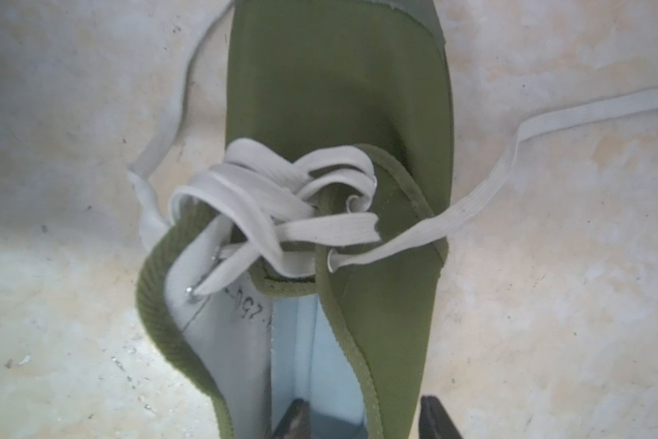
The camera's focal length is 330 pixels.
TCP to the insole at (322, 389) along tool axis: 1.8 inches
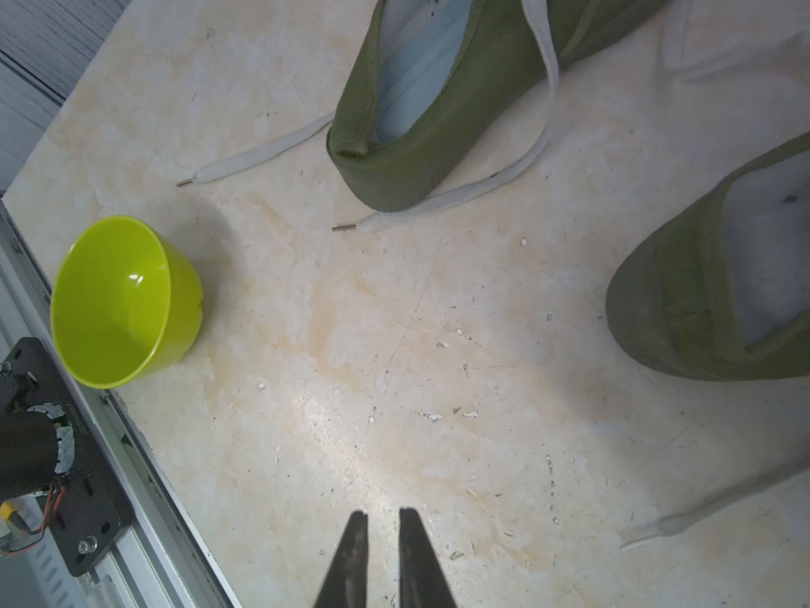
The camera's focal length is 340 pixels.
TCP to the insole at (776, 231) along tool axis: 4.0 inches
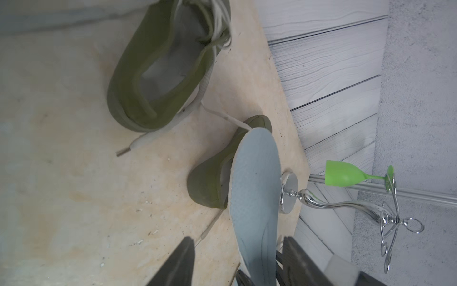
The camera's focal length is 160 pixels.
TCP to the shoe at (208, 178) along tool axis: 5.3 inches
